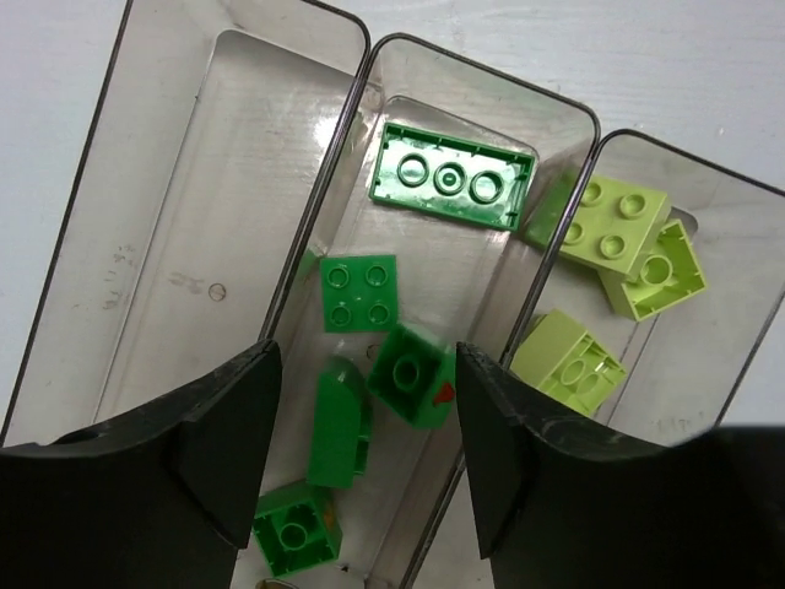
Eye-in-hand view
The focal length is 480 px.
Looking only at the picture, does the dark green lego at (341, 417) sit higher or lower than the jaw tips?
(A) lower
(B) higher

A

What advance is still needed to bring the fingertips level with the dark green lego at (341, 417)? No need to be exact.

5 millimetres.

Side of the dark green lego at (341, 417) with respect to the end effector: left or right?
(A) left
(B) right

A

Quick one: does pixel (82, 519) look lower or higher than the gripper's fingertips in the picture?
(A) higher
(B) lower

B

